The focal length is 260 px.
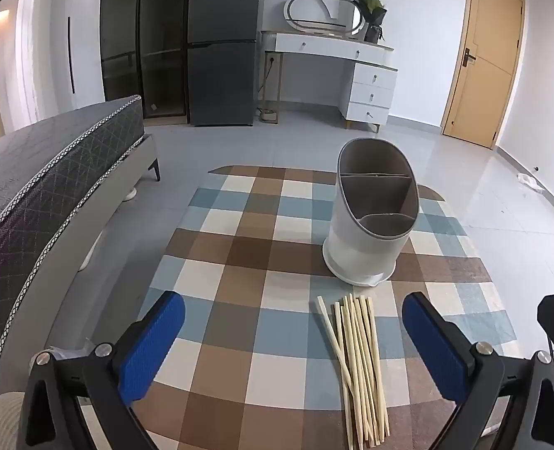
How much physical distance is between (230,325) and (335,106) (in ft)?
7.457

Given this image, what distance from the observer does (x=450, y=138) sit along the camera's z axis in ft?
6.897

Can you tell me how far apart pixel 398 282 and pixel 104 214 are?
865mm

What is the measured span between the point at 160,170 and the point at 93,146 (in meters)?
0.598

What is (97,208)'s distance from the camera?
0.685m

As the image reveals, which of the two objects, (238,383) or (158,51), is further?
(158,51)

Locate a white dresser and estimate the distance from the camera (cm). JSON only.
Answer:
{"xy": [370, 93], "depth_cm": 160.0}

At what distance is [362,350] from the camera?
0.266 metres

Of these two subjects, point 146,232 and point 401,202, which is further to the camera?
point 146,232

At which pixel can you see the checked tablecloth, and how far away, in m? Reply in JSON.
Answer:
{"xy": [252, 273], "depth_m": 0.357}

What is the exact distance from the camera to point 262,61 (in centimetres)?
174.7

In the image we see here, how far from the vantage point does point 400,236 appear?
274mm

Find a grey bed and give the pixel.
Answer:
[44, 198]

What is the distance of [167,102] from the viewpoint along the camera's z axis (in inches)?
66.55

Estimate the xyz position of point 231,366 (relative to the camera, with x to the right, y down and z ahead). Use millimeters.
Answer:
(-53, 158, 253)

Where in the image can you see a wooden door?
[484, 58]

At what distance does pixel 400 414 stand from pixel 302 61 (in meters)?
2.316

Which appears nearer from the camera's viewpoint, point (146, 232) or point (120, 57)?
point (146, 232)

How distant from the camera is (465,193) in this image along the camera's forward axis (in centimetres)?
126.9

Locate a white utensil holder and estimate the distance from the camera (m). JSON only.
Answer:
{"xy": [370, 223], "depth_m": 0.289}

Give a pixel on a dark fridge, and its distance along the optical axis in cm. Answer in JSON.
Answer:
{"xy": [227, 33], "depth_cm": 128.2}

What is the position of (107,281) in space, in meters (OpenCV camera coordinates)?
(-0.567, 0.186, 0.702)

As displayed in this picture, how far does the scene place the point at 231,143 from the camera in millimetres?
1523
